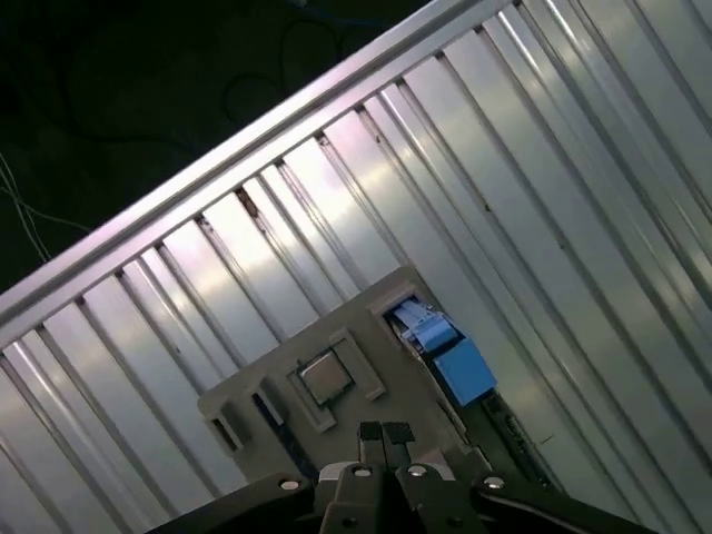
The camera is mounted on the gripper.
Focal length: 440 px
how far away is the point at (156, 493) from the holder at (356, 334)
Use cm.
about 21.5 centimeters

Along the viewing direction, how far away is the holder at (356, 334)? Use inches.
about 14.0 inches

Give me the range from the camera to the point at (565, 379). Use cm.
about 37.2 centimeters

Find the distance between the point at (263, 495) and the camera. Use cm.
about 10.2 centimeters

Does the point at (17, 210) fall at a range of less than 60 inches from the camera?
yes

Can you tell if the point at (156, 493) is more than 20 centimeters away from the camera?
yes

